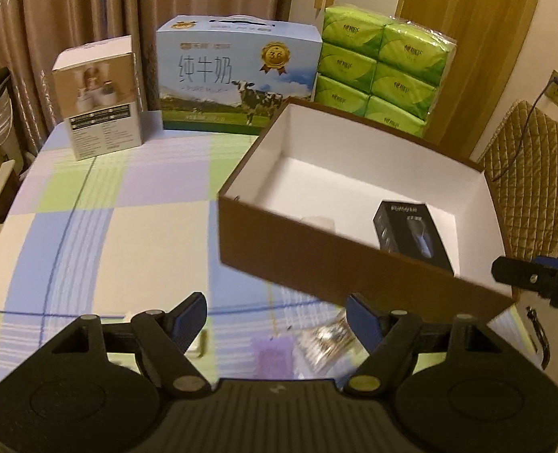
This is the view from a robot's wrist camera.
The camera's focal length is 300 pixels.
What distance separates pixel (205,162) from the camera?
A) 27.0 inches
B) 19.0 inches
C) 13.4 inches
B
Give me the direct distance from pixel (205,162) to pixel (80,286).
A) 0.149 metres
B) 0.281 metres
B
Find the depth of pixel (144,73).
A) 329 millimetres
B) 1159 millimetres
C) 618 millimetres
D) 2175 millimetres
B
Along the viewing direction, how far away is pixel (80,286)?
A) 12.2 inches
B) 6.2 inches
A
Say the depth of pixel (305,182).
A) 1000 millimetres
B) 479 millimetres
B
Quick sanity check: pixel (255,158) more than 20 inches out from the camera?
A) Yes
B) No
B
